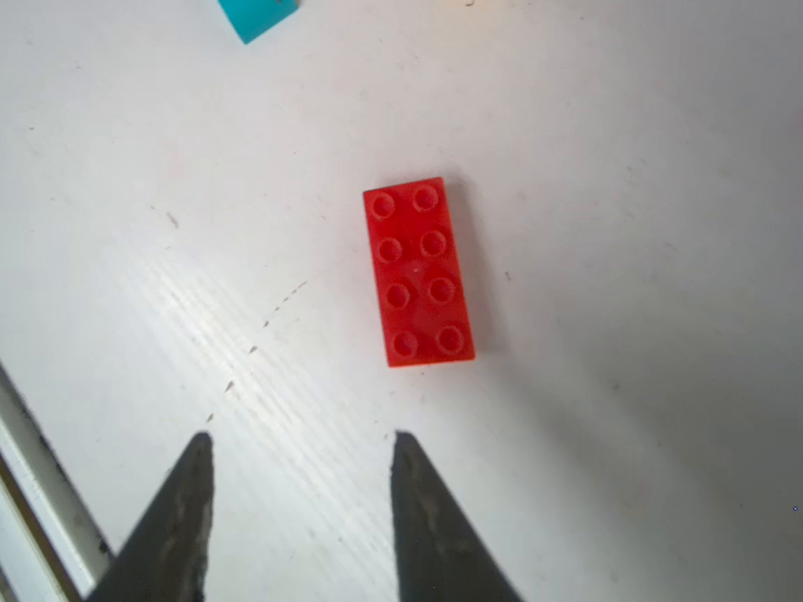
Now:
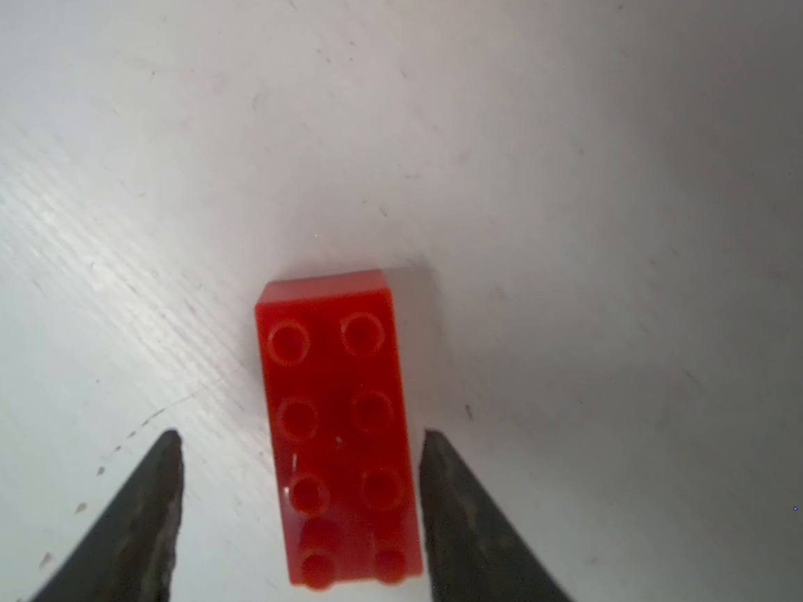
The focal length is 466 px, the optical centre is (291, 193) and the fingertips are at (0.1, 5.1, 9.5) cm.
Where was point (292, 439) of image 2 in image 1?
[385, 262]
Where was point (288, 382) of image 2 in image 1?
[382, 230]
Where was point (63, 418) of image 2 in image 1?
[245, 290]
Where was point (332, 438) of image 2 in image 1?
[410, 260]
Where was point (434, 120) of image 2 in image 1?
[469, 94]
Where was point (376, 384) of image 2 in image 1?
[435, 227]
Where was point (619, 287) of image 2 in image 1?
[607, 187]
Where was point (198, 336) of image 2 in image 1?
[327, 235]
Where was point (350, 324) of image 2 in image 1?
[417, 192]
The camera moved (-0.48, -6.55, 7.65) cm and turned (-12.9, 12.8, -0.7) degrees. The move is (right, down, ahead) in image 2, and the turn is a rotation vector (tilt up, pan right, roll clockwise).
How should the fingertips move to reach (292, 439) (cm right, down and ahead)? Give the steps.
In image 1: (385, 262)
Lens distortion: small
Corrected for the turn = (385, 262) rotated by (12.9, -12.8, 0.7) degrees = (279, 156)
Disparity in y = 156 - 439 = -283 px
Pixels from centre = 156 - 193 = -37 px
Depth = (focal length * move down - pixels from centre * move ahead) / disparity = (466 * (-6.55) - (-37) * 7.65) / (-283) = (-3052.3 - (-283.05)) / (-283) = -2769.25 / (-283) = 9.8 cm
Right of the camera: about 0.0 cm
Down from the camera: about 4.8 cm
From the fingertips = (right, down, depth) - fingertips = (0.0, 4.8, 9.8) - (0.1, 5.1, 9.5) = (-0.1, -0.3, 0.3) cm
If I closed now, would that point be between the fingertips? yes
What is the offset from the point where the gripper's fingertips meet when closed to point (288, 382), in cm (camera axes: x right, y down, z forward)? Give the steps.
In image 1: (382, 230)
Lens distortion: small
Corrected for the turn = (382, 230) rotated by (12.9, -12.8, 0.7) degrees = (277, 125)
Disparity in y = 125 - 382 = -257 px
Pixels from centre = 125 - 193 = -68 px
Depth = (focal length * move down - pixels from centre * move ahead) / disparity = (466 * (-6.55) - (-68) * 7.65) / (-257) = (-3052.3 - (-520.2)) / (-257) = -2532.1 / (-257) = 9.9 cm
Right of the camera: about -0.1 cm
Down from the camera: about 3.7 cm
From the fingertips = (right, down, depth) - fingertips = (-0.1, 3.7, 9.9) - (0.1, 5.1, 9.5) = (-0.2, -1.4, 0.4) cm
If I closed now, would that point be between the fingertips? maybe
